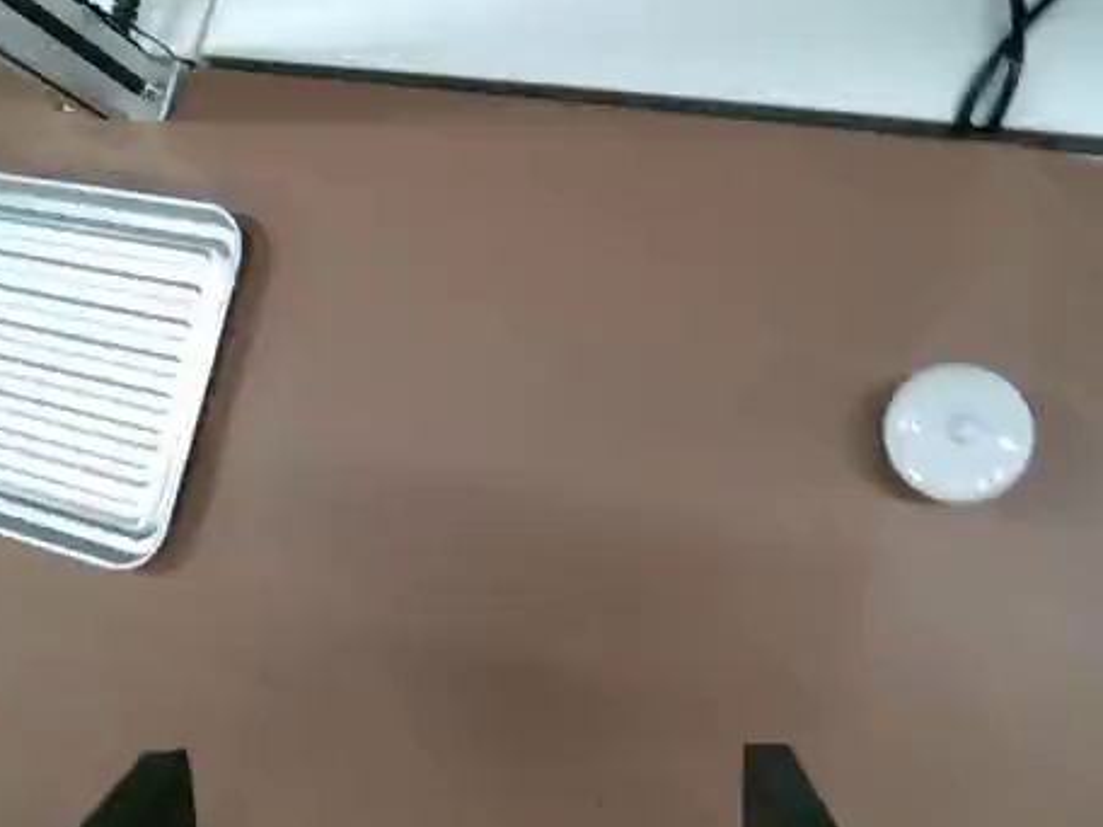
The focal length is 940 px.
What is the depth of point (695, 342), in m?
0.42
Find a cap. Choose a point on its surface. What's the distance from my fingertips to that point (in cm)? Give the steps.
Where the fingertips would meet: at (476, 753), depth ≈ 15.6 cm
Cap: at (959, 434), depth ≈ 34.2 cm
Forward = object depth - fingertip depth = 34.2 - 15.6 = 18.6 cm
Right of the fingertips ≈ 16.6 cm
Down from the fingertips ≈ -5.1 cm
Distance = √(forward² + right² + down²) = √(18.6² + 16.6² + (-5.1)²) = 25.4 cm
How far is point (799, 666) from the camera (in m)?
0.39
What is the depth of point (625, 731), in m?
0.40
